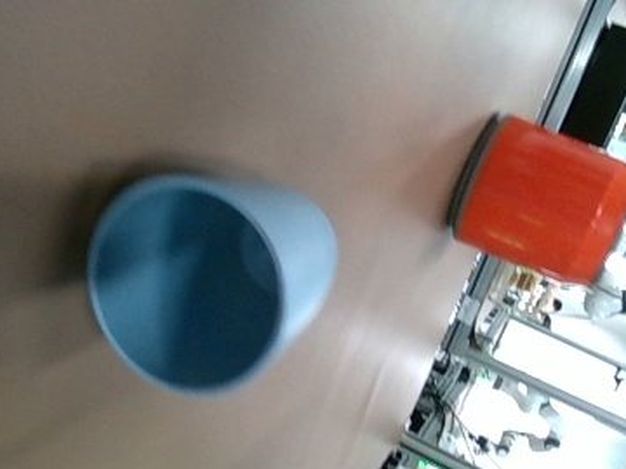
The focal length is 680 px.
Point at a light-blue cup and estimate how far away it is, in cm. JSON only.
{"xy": [209, 270], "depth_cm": 30.1}
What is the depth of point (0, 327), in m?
0.218
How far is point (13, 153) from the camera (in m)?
0.192
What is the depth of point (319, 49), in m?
0.341
